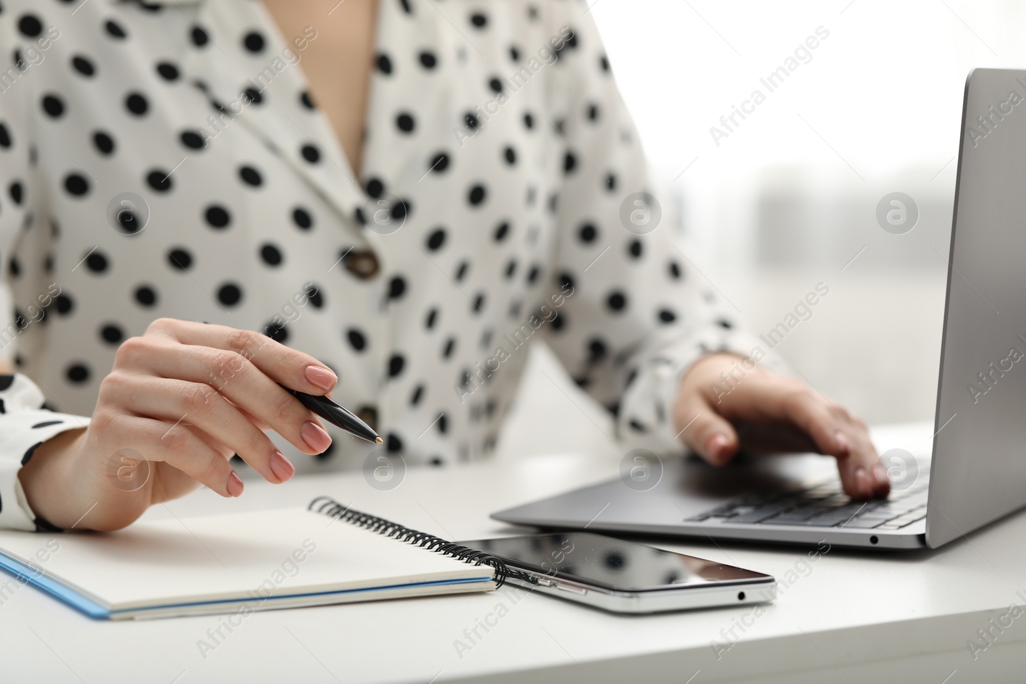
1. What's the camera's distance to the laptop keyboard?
77.3 centimetres
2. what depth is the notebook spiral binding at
68.8 centimetres
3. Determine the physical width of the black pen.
1.0 centimetres
